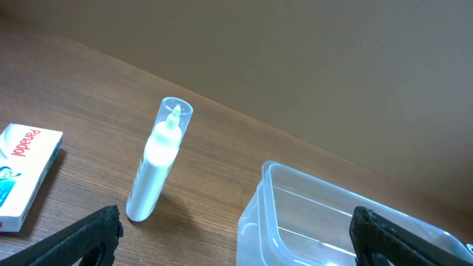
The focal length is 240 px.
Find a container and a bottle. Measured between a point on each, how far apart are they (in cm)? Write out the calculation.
Container: at (296, 217), depth ≈ 31.3 cm
Bottle: at (174, 113), depth ≈ 22.2 cm
Difference in the image plane ≈ 18.7 cm
Depth difference = 31.3 − 22.2 = 9.1 cm
Straight-line distance = √(difference in the image plane² + depth difference²) = √(18.7² + 9.1²) = 20.8 cm
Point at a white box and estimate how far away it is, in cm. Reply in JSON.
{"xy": [30, 143], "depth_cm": 24.9}
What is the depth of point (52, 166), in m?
0.27
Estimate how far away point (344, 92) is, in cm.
58.1
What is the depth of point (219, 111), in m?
0.57
